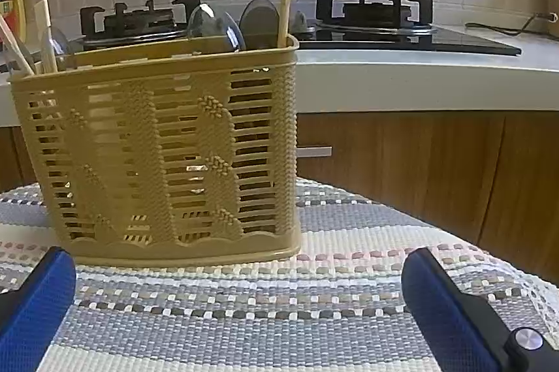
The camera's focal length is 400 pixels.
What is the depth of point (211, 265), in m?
0.270
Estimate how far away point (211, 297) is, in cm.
24.1
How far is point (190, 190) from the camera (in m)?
0.250
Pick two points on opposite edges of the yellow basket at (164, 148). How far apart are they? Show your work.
Physical size: about 16.1 cm
Edges: (154, 42), (157, 266)
Apparent size = sqrt((157 - 154)^2 + (266 - 42)^2) = 224 px
